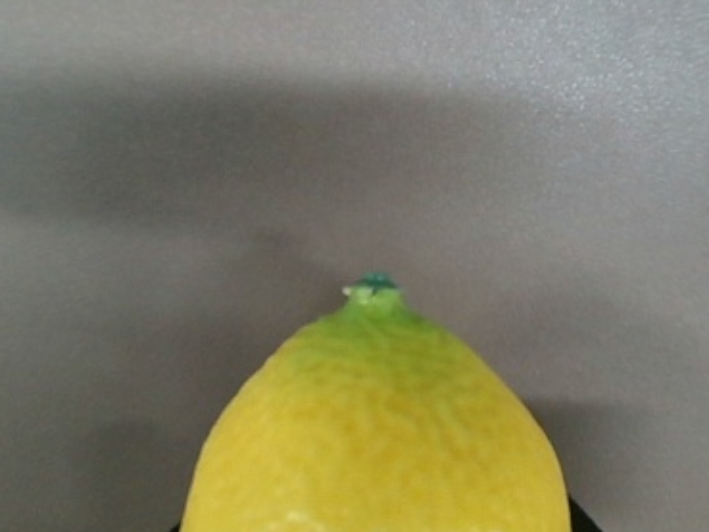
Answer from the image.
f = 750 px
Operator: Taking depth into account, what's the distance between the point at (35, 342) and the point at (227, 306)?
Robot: That's roughly 1.8 in.
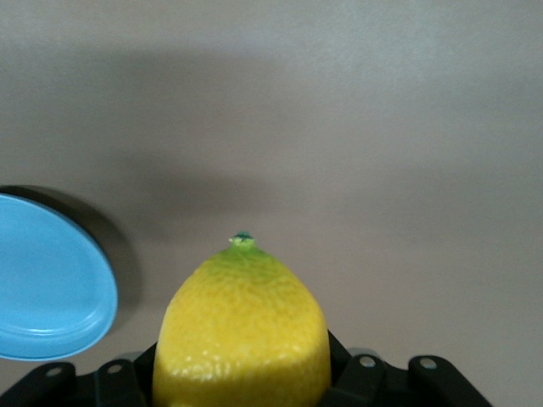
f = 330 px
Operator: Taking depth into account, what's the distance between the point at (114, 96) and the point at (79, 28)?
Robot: That's roughly 2.1 in.
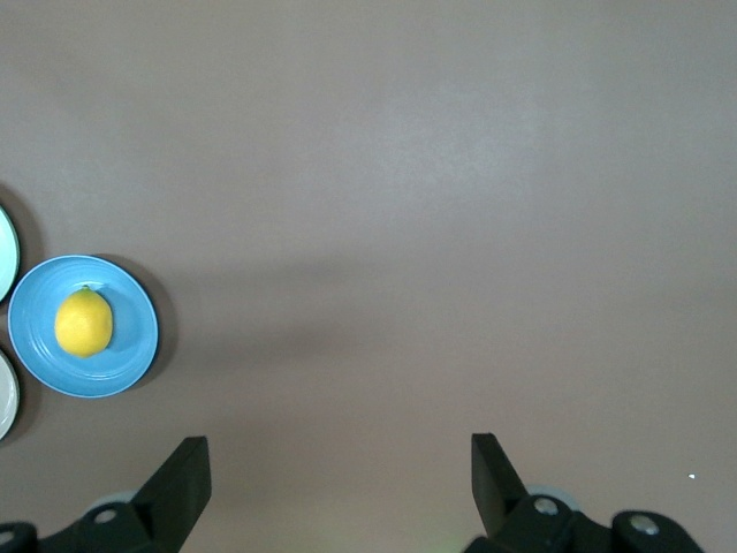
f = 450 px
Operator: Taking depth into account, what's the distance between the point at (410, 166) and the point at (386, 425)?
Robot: That's roughly 14.4 in.
